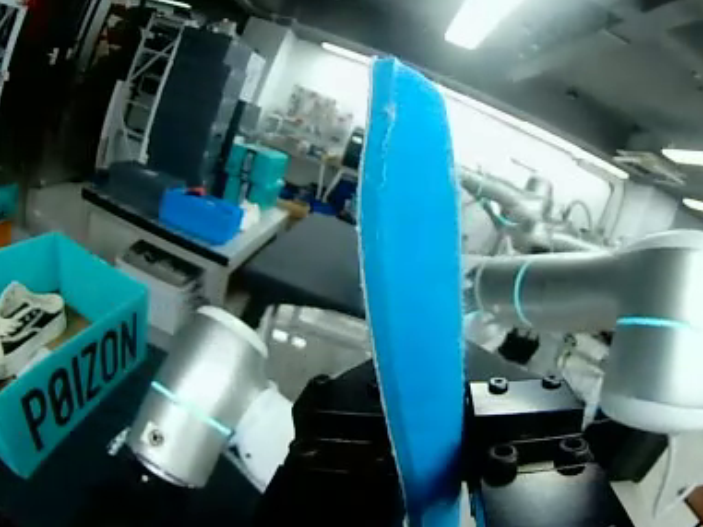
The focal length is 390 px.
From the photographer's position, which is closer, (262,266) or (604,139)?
(262,266)

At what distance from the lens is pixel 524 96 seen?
400.0 centimetres

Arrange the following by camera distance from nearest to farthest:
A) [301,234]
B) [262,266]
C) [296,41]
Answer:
[262,266] < [301,234] < [296,41]

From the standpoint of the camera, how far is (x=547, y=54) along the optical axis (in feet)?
9.261

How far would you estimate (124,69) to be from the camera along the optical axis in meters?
3.455

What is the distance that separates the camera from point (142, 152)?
3.514 m

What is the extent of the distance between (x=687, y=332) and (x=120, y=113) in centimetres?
454.3

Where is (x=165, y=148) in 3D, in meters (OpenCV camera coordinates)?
(-0.943, -0.516, 1.711)

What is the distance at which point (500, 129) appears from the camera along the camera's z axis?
4.291 metres

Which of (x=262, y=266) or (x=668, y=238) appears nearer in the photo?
(x=668, y=238)

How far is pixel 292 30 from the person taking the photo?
444.3 cm

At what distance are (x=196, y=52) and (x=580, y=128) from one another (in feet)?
14.239

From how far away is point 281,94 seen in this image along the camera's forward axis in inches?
185.25

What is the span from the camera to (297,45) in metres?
4.519

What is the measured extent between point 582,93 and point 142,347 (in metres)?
4.863

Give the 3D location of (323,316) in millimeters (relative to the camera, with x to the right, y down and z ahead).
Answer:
(-96, 177, 1312)

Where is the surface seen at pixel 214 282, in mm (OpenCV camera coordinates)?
(-520, 85, 1419)

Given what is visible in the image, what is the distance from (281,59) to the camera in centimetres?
457.0

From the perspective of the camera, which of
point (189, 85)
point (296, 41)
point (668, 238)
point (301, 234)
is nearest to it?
point (668, 238)

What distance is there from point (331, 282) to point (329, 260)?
267 millimetres

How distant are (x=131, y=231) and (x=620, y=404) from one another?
1602mm

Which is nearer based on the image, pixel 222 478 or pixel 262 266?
pixel 222 478

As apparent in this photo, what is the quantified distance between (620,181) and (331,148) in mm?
3805
